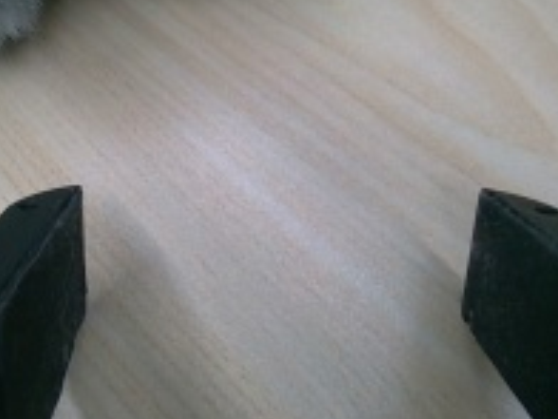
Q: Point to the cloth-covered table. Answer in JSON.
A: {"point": null}
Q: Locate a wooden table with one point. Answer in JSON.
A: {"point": [471, 55]}
